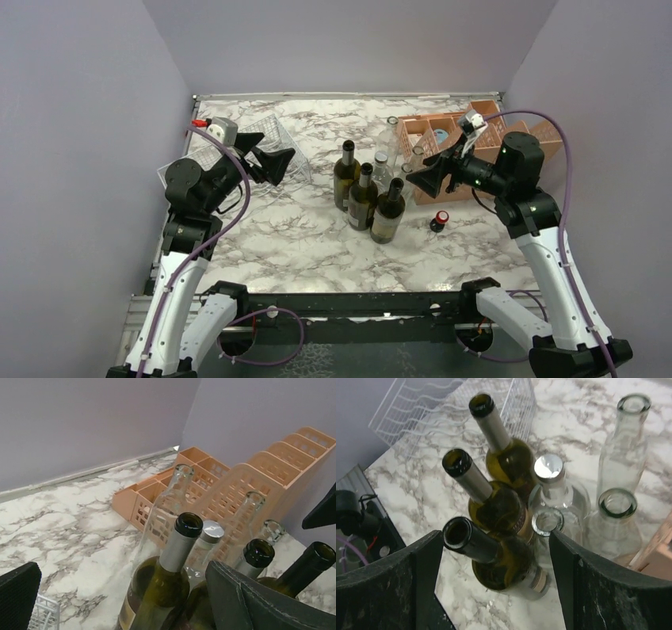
Depth-wise, along the approach, the bottles @ (154,599) lies in front of the fingers by 8.0 centimeters.
The lateral move that lines the hand up with the bottles @ (154,599) is 2.9 centimeters right.
